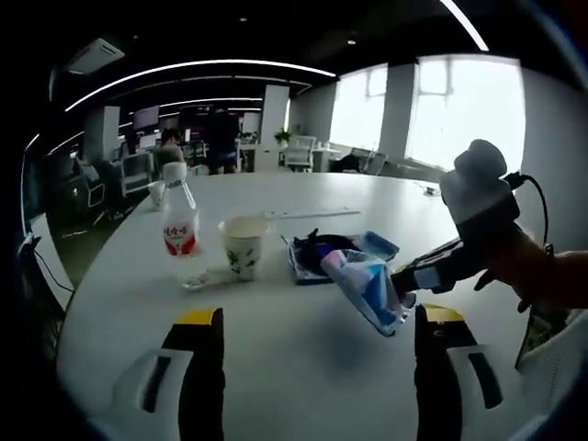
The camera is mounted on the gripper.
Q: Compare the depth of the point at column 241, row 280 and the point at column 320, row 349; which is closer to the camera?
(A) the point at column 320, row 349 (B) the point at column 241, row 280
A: A
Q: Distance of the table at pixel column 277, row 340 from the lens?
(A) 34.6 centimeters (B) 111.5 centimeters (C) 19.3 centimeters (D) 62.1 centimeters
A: C
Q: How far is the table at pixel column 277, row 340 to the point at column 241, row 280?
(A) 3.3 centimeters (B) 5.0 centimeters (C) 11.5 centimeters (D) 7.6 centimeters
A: C
